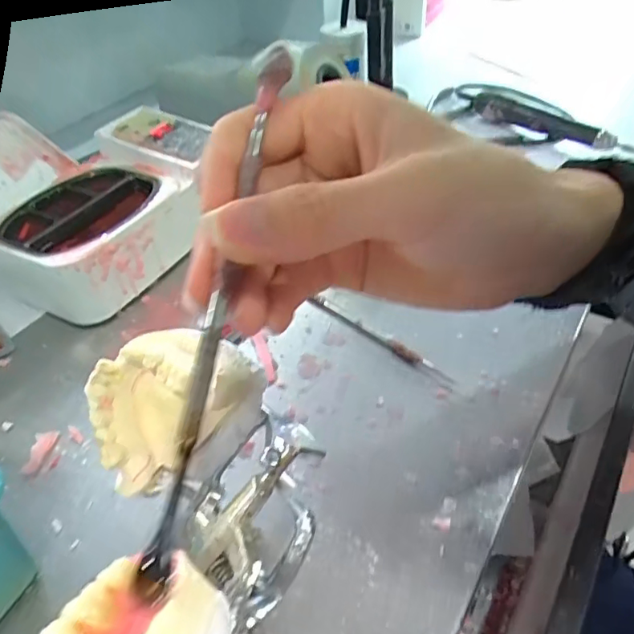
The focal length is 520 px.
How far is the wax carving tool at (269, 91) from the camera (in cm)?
15.1
